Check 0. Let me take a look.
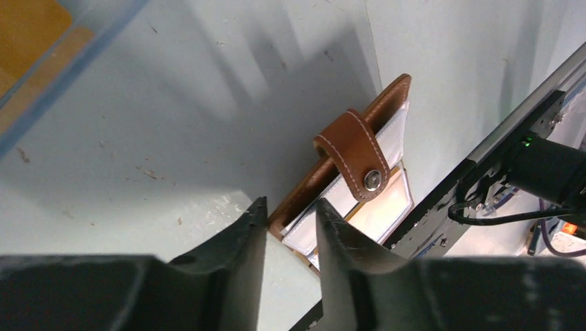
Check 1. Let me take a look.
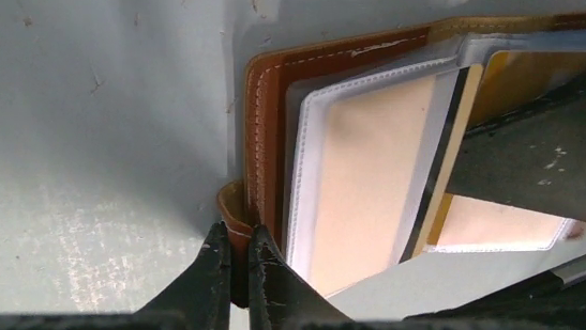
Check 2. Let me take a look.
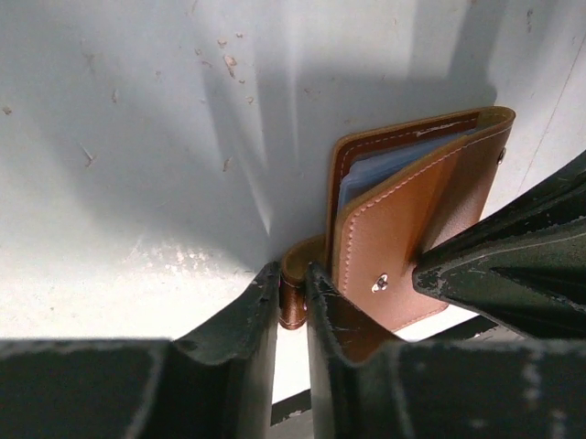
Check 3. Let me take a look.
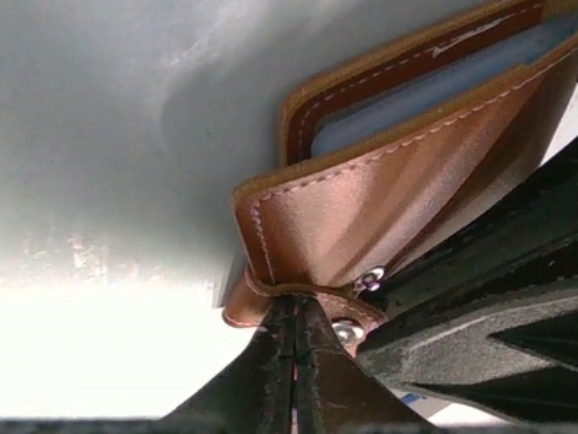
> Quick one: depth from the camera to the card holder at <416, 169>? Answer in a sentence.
The card holder at <416, 169> appears at a camera distance of 12.1 centimeters.
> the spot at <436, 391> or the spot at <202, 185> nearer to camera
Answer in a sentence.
Between the spot at <436, 391> and the spot at <202, 185>, the lens is nearest to the spot at <202, 185>.
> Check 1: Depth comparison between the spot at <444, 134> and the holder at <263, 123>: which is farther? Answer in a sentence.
Comparing the spot at <444, 134> with the holder at <263, 123>, the object at greater depth is the spot at <444, 134>.
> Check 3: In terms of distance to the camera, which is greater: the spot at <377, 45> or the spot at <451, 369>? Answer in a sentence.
Of the spot at <377, 45> and the spot at <451, 369>, the one farther from the camera is the spot at <451, 369>.
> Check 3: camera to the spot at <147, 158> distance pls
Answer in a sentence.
Along the camera's viewing axis, the spot at <147, 158> is 10.1 centimeters out.
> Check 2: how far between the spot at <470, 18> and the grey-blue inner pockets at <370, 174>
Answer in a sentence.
The estimated distance from the grey-blue inner pockets at <370, 174> to the spot at <470, 18> is 5.5 centimeters.
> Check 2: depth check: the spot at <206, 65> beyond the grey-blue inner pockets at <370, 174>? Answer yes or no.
no
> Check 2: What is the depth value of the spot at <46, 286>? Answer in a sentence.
Seen from the camera, the spot at <46, 286> lies at a depth of 11.7 centimeters.
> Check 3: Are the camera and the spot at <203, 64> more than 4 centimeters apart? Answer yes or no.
yes
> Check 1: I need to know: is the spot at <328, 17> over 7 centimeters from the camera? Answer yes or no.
yes
